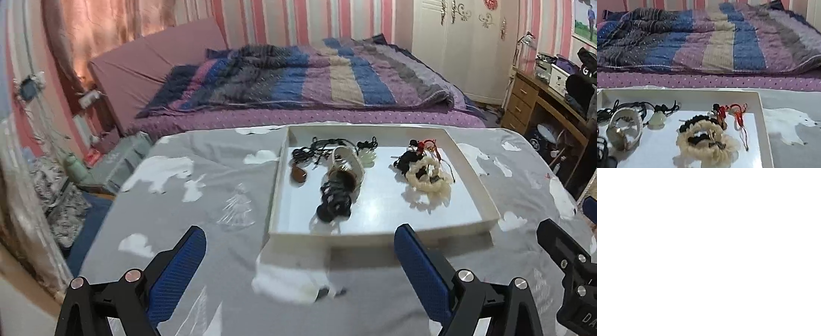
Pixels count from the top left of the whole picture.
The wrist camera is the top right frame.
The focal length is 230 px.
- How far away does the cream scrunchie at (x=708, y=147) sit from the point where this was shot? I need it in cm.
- 34.3 centimetres
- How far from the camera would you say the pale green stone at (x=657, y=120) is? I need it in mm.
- 407 millimetres
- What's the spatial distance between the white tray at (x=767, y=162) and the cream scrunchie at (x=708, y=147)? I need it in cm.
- 9.0 centimetres
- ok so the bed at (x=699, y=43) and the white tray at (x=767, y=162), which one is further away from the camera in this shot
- the bed
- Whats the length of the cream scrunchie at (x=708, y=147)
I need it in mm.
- 91 millimetres
